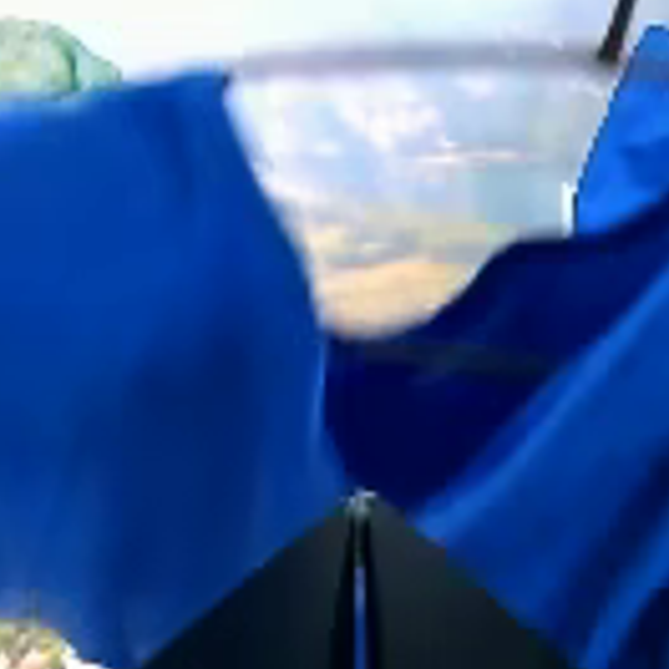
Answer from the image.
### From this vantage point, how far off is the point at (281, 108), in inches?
The camera is 33.8 in from the point at (281, 108).

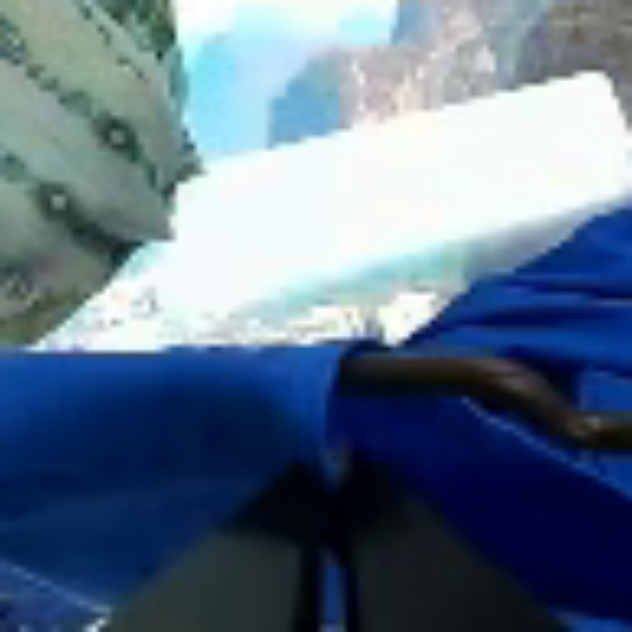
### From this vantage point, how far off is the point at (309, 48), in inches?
The camera is 25.2 in from the point at (309, 48).

